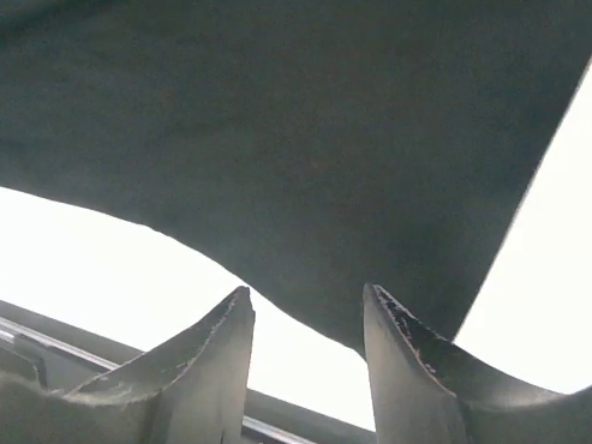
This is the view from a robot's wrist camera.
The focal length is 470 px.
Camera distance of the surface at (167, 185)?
The surface at (167, 185) sits about 31.1 cm away.

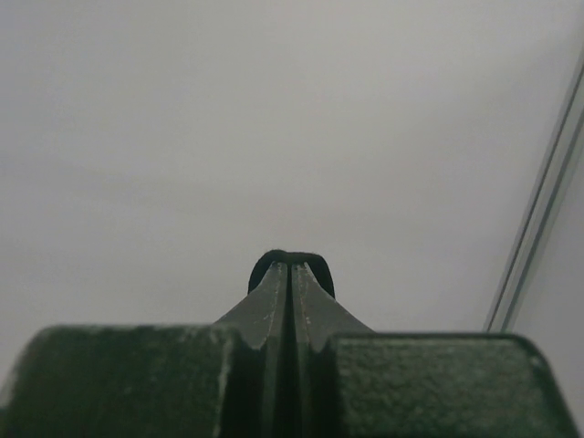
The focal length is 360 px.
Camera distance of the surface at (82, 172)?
The surface at (82, 172) sits about 56.6 cm away.

